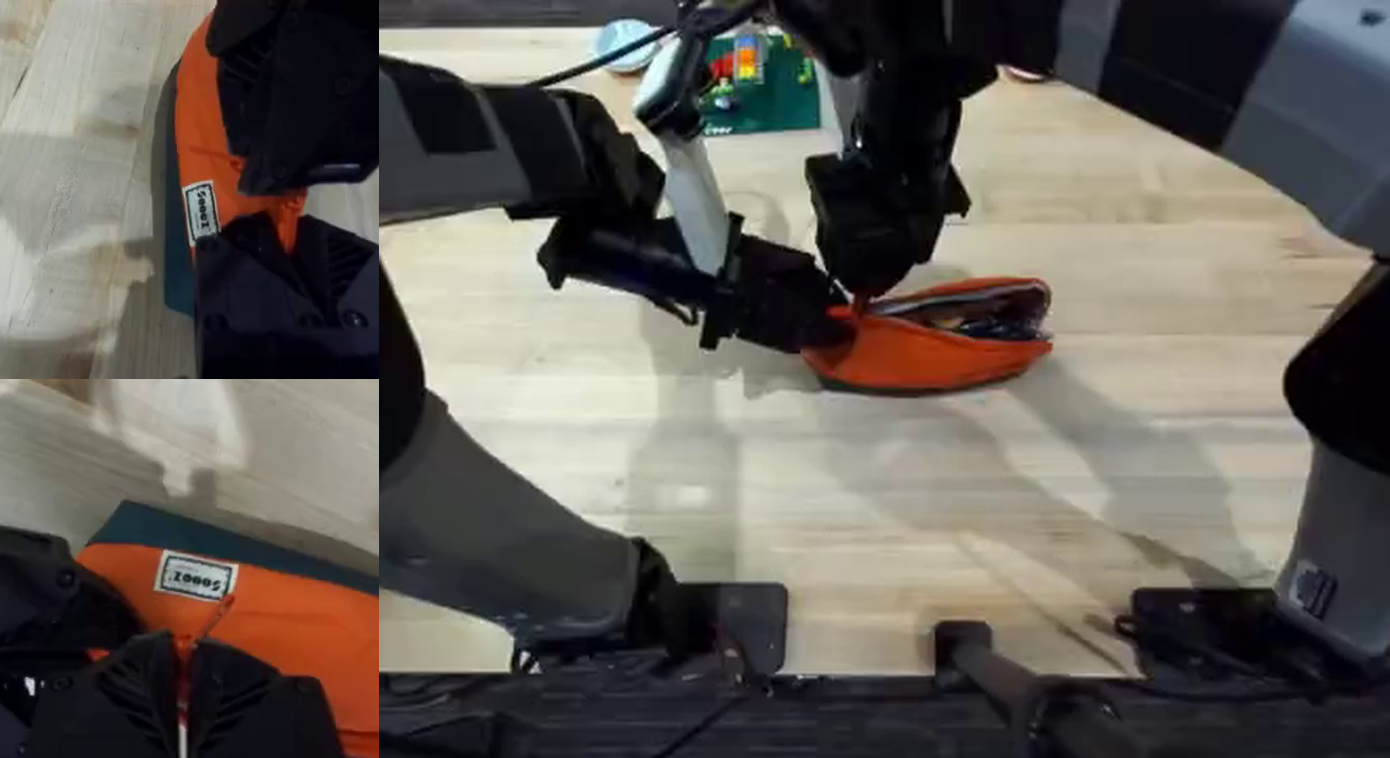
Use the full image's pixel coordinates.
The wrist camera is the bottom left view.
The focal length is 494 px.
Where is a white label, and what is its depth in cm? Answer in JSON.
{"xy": [192, 577], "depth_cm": 23.4}
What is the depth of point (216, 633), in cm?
23.0
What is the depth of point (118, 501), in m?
0.27
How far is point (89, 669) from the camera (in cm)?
16.8
